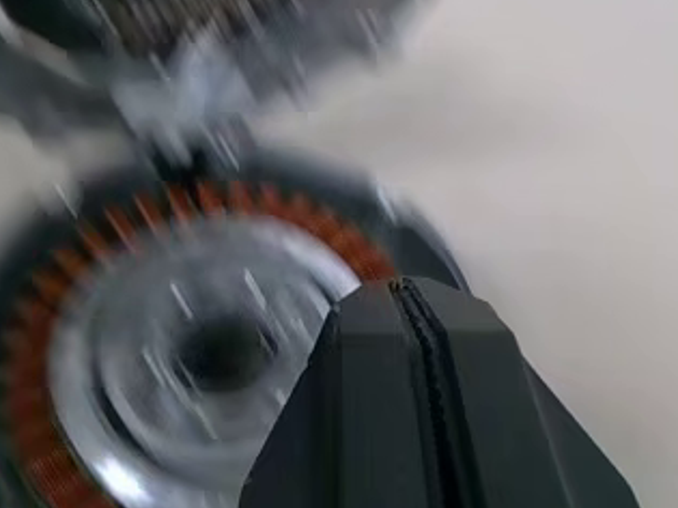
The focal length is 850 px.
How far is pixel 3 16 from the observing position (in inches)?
5.22

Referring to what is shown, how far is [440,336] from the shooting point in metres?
0.078

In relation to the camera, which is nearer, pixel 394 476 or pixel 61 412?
pixel 394 476

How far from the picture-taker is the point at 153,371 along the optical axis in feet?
0.495

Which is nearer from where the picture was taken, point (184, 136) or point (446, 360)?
point (446, 360)

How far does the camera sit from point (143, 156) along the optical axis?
0.557 ft

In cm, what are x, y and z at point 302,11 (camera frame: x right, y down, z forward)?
(-0.6, -4.4, 15.1)

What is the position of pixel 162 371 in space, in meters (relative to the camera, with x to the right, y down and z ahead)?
(-0.031, 0.021, 0.151)

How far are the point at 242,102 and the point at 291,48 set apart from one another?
15 mm

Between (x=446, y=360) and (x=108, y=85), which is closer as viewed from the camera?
(x=446, y=360)

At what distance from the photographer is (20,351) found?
0.491 ft

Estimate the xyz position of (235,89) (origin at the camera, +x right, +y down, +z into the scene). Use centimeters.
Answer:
(-2.0, -3.2, 16.1)

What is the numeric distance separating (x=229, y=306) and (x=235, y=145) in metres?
0.035

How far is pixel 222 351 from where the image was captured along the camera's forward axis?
0.508 feet

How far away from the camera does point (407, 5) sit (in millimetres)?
153

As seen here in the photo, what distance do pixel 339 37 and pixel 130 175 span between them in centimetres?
5.1

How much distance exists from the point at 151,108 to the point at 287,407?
99 mm

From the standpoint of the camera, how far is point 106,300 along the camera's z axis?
15.7 centimetres

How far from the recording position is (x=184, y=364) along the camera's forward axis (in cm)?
15.2
